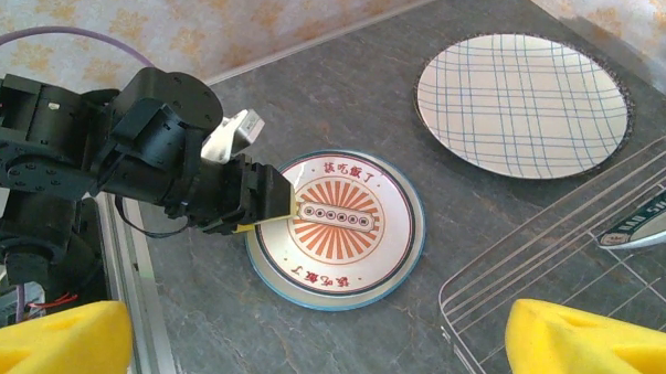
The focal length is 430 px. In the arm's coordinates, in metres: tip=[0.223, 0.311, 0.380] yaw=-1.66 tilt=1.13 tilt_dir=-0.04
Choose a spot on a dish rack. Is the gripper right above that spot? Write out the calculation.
Dish rack: at (534, 263)
Where the gripper would land: below the image
Gap right in the image ≈ 0.198 m
Gap up in the image ≈ 0.169 m
Image right, in the arm's axes = (cos(yaw), sin(yaw)) = (cos(-1.66), sin(-1.66)) = (-0.089, -0.996)
Image up, in the arm's axes = (-sin(yaw), cos(yaw)) = (0.996, -0.089)
Move = gap right * image right + gap up * image up = 0.198 * (-0.089, -0.996) + 0.169 * (0.996, -0.089) = (0.151, -0.212) m
New position = tip + move = (0.223, 0.311) + (0.151, -0.212) = (0.374, 0.099) m
Distance to move = sqrt(0.151^2 + (-0.212)^2) = 0.260 m
Lined up (within 0.02 m)? 0.260 >= 0.02, so no
